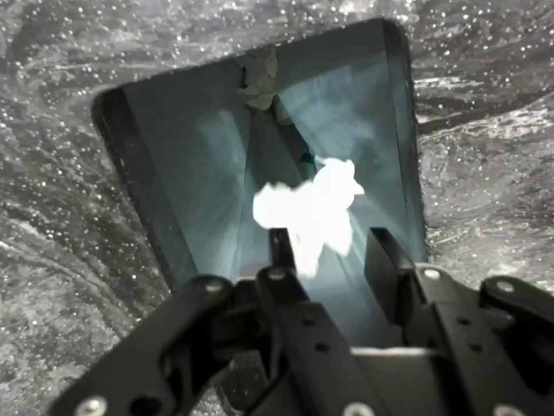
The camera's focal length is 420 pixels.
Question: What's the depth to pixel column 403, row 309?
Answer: ~5.3 inches

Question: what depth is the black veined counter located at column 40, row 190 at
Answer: ~8.5 inches

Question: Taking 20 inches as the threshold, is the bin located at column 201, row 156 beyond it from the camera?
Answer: no

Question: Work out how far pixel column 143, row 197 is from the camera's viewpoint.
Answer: ~8.6 inches

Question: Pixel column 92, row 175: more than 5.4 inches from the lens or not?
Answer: yes

